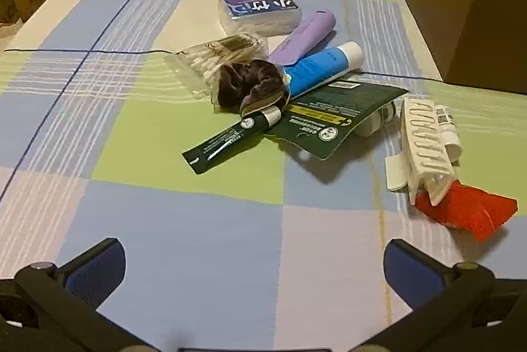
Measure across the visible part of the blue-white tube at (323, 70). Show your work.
Real span ≈ 3.1 cm
Edges: (316, 53), (329, 82)
Span in pixels = √((329 - 316)² + (82 - 53)²) = 32 px
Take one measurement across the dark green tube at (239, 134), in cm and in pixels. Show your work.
Real span ≈ 8.4 cm
Edges: (189, 165), (281, 109)
Span in pixels = √((281 - 189)² + (165 - 109)²) = 108 px
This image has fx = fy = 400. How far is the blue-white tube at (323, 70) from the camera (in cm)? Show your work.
Depth = focal length × real span / span in pixels = 400 × 3.1 / 32 = 38.8 cm
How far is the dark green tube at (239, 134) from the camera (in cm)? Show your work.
Depth = focal length × real span / span in pixels = 400 × 8.4 / 108 = 31.1 cm
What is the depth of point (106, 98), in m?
0.349
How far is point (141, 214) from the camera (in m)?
0.266
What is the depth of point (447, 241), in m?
0.256
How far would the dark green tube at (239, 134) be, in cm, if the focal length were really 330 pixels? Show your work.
Depth = focal length × real span / span in pixels = 330 × 8.4 / 108 = 25.7 cm
